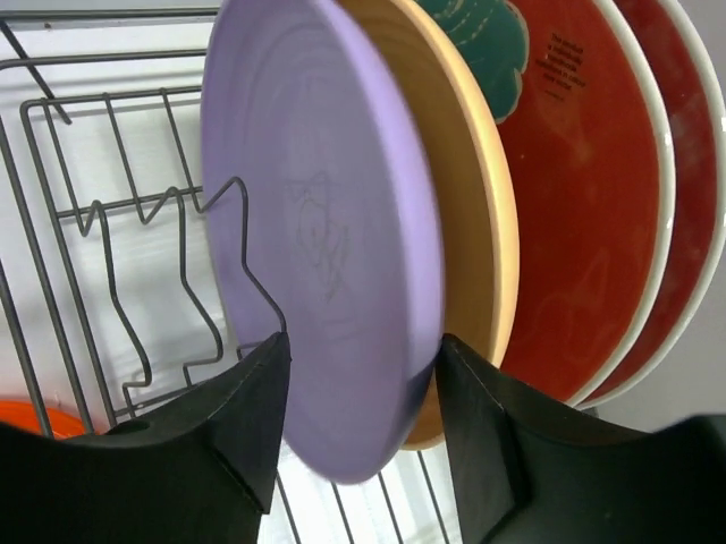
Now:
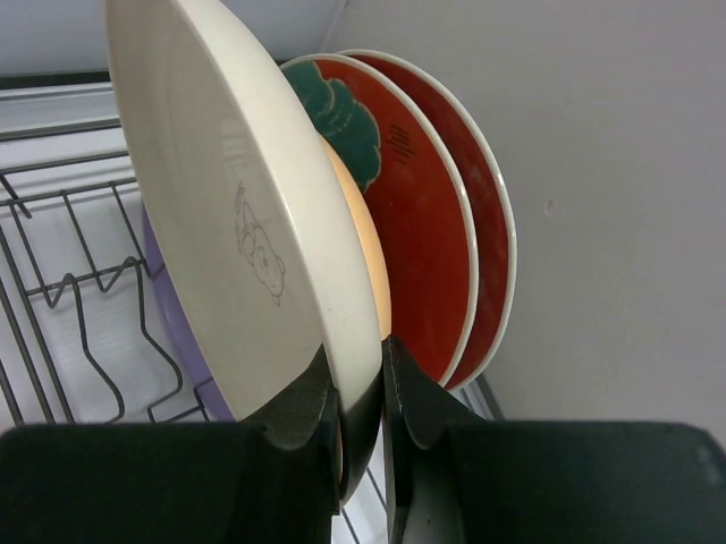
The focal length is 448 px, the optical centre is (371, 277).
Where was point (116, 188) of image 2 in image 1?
[167, 98]
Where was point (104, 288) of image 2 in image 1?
[145, 218]
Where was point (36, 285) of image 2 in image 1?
[69, 206]
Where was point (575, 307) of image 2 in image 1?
[709, 313]
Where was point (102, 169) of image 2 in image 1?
[153, 72]
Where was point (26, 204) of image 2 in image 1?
[64, 107]
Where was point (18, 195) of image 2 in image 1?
[54, 94]
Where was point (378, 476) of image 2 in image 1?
[429, 467]
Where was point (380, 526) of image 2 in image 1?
[425, 521]
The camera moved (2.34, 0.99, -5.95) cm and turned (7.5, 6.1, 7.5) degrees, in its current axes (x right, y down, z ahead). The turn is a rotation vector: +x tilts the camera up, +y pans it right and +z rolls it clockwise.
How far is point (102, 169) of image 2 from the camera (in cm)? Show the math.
In image 1: (153, 72)
Lens distortion: small
Corrected for the turn = (153, 72) rotated by (-7.5, -6.1, -7.5) degrees = (81, 162)
Shift in x = 81 - 102 = -21 px
Pixels from centre = 81 - 371 = -290 px
Depth = (focal length × move right - pixels from centre × move ahead) / shift = (448 × 2.34 - (-290) × (-5.95)) / (-21) = (1048.32 - 1725.5) / (-21) = -677.18 / (-21) = 32.2 cm
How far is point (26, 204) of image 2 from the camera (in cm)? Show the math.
In image 1: (64, 107)
Lens distortion: small
Corrected for the turn = (64, 107) rotated by (-7.5, -6.1, -7.5) degrees = (-16, 206)
Shift in x = -16 - 26 = -42 px
Pixels from centre = -16 - 371 = -387 px
Depth = (focal length × move right - pixels from centre × move ahead) / shift = (448 × 2.34 - (-387) × (-5.95)) / (-42) = (1048.32 - 2302.65) / (-42) = -1254.33 / (-42) = 29.9 cm
